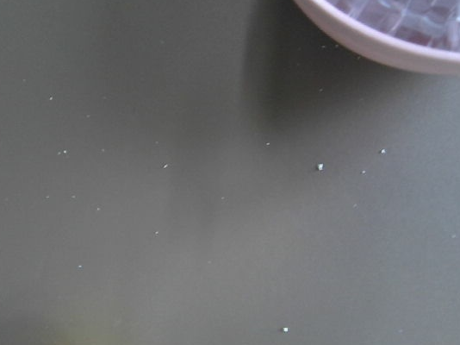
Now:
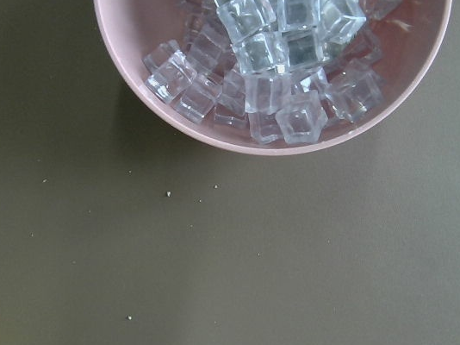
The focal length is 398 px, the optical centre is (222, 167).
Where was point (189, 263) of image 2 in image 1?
[358, 254]
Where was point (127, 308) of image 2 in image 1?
[280, 317]
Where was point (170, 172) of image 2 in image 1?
[319, 140]
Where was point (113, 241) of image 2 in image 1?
[255, 232]
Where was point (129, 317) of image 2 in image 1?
[285, 329]
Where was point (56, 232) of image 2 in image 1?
[185, 226]
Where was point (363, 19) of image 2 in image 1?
out of view
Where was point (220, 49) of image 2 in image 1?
out of view
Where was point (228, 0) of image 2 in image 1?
out of view
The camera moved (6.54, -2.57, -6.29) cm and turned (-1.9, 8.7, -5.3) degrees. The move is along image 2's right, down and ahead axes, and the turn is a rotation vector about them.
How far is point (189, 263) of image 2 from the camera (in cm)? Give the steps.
Match in image 1: (358, 254)
Lens distortion: small
Without the rotation = (358, 254) rotated by (1.9, -8.7, 5.3) degrees = (285, 246)
Disparity in x = 285 - 189 = 96 px
Pixels from centre = 285 - 222 = 63 px
Depth = (focal length * move right - pixels from centre * move ahead) / disparity = (398 * 6.54 - 63 * (-6.29)) / 96 = (2602.92 - (-396.27)) / 96 = 2999.19 / 96 = 31.2 cm
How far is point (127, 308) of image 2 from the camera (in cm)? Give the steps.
Match in image 1: (280, 317)
Lens distortion: small
Without the rotation = (280, 317) rotated by (1.9, -8.7, 5.3) degrees = (206, 303)
Disparity in x = 206 - 127 = 79 px
Pixels from centre = 206 - 222 = -16 px
Depth = (focal length * move right - pixels from centre * move ahead) / disparity = (398 * 6.54 - (-16) * (-6.29)) / 79 = (2602.92 - 100.64) / 79 = 2502.28 / 79 = 31.7 cm
